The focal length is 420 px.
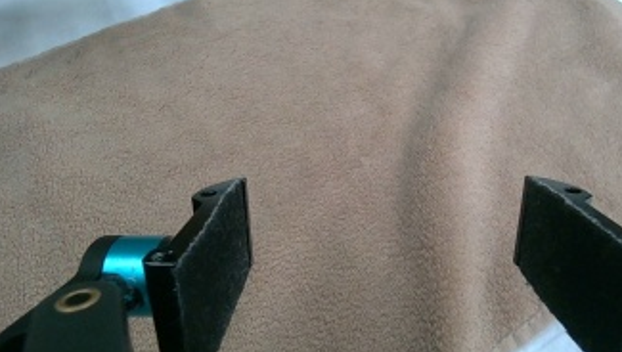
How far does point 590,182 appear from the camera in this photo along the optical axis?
19.1cm

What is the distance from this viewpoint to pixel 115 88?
293 millimetres

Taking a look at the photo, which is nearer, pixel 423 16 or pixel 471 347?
pixel 471 347

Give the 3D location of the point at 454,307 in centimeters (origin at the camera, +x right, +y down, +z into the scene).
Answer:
(6.0, 5.5, 16.8)

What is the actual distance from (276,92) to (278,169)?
6.1cm

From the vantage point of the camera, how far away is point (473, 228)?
188mm

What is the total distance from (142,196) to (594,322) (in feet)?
0.699

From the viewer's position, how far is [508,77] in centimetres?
24.1

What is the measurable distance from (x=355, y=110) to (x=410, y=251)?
97 millimetres

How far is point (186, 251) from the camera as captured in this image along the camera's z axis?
7.3 centimetres

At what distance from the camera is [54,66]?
32.3 centimetres

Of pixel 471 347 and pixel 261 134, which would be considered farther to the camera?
pixel 261 134

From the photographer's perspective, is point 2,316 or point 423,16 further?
point 423,16

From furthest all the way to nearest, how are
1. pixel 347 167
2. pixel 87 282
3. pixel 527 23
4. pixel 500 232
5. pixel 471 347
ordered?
pixel 527 23
pixel 347 167
pixel 500 232
pixel 471 347
pixel 87 282

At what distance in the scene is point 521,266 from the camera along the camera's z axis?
0.338 ft

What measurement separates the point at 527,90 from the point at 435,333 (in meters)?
0.152

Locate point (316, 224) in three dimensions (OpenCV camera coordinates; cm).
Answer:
(0.3, 2.3, 20.0)

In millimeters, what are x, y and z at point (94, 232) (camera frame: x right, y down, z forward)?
(-111, 29, 220)

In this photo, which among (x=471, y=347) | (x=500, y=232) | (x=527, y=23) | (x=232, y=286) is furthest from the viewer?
(x=527, y=23)

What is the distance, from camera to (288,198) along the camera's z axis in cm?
21.2

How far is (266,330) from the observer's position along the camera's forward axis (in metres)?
0.175

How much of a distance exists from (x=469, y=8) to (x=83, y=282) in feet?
0.966

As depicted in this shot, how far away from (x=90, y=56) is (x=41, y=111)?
0.191 ft
